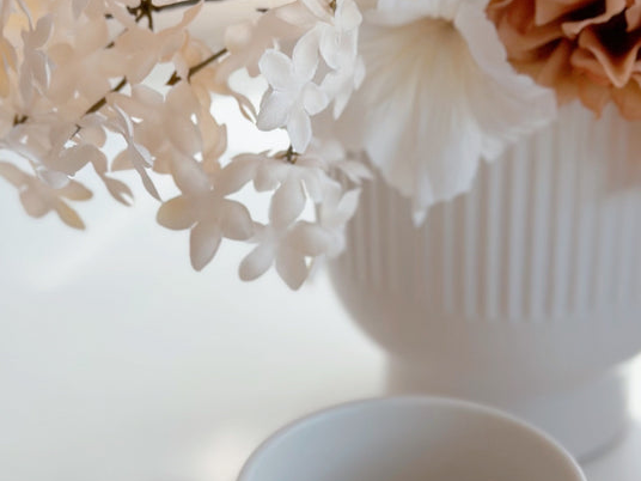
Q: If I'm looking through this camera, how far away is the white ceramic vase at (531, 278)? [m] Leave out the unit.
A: 0.576
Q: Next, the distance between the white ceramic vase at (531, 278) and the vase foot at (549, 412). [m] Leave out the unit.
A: 0.060
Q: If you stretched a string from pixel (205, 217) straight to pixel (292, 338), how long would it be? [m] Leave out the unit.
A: 0.259
